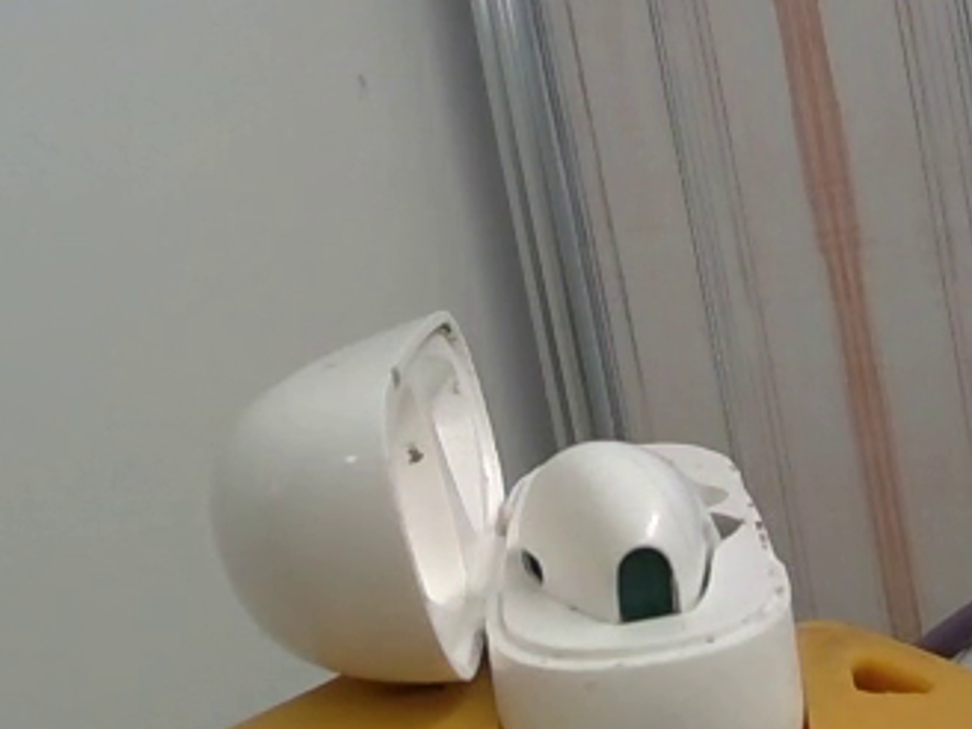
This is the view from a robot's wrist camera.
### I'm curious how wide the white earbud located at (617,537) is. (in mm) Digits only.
14

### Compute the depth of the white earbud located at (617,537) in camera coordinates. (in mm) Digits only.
72

